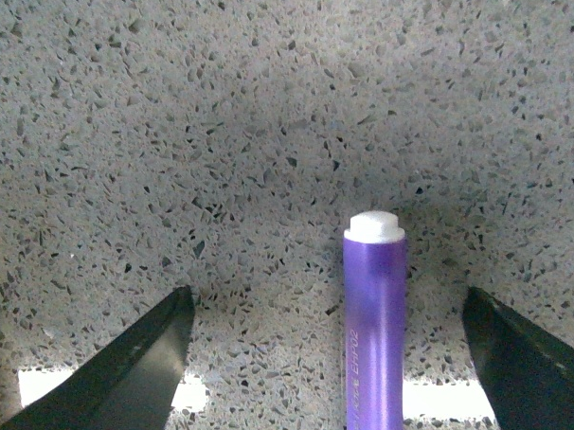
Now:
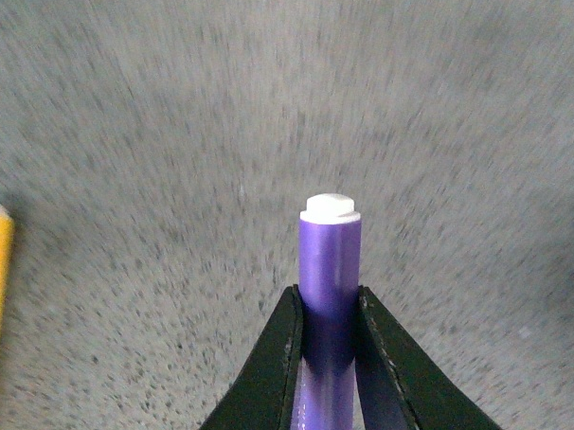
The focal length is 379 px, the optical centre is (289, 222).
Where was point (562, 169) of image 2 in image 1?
out of view
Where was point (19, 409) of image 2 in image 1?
out of view
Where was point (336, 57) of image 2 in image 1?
out of view
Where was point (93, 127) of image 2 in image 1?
[50, 19]
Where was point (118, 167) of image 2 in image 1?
[108, 96]
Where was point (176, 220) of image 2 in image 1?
[219, 189]
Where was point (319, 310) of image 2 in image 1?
moved
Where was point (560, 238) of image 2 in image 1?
out of view
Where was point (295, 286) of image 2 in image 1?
on the gripper
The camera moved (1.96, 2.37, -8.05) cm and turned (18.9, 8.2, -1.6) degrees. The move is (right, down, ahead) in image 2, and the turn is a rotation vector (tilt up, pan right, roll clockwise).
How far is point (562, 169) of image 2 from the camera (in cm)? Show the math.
In image 1: out of view, so can't triangulate
Depth by eye ≈ 20.6 cm
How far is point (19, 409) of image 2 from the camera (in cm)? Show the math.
In image 1: out of view, so can't triangulate
Depth by eye ≈ 15.1 cm
